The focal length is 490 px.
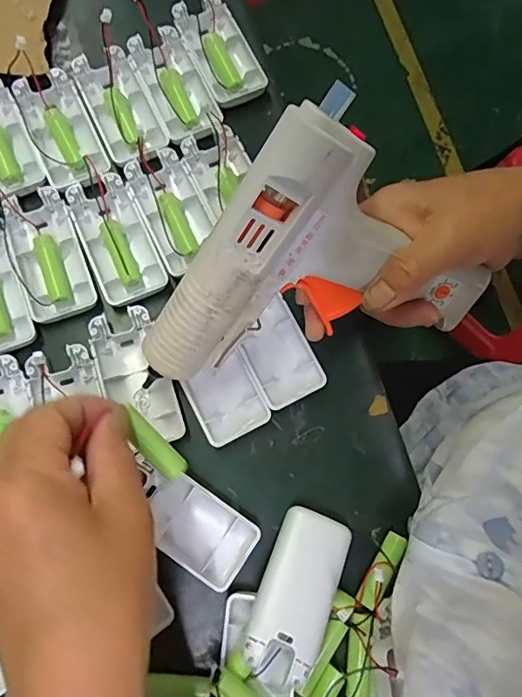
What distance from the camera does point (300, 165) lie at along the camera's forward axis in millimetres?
230

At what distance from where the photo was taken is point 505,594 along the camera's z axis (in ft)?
0.833

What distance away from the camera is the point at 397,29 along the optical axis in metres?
1.217

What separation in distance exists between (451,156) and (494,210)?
1097 millimetres

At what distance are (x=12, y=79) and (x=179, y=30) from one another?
0.132 m

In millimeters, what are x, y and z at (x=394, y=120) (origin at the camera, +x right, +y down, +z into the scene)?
(332, -566, 1215)

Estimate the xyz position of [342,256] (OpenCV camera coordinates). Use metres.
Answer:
(0.045, -0.052, 0.273)

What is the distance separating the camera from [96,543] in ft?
0.606

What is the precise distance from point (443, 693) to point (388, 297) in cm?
19.8

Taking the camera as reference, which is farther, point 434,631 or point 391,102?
point 391,102

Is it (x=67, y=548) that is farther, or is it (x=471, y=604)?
(x=471, y=604)

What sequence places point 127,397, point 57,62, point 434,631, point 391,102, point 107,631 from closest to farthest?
1. point 107,631
2. point 434,631
3. point 127,397
4. point 57,62
5. point 391,102

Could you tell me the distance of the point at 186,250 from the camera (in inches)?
13.77

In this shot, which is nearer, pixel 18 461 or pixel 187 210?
pixel 18 461

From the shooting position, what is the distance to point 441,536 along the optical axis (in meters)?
0.270

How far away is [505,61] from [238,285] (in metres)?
1.658

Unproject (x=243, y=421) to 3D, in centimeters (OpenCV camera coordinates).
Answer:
(-1.2, 5.0, 33.4)

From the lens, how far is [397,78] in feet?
4.009

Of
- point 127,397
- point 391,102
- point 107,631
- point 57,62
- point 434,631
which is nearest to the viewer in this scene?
point 107,631

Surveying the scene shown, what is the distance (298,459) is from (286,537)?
0.052 meters

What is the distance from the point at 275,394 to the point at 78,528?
7.37 inches

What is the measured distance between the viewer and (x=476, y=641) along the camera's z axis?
0.241 metres

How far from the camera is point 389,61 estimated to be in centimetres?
122.9
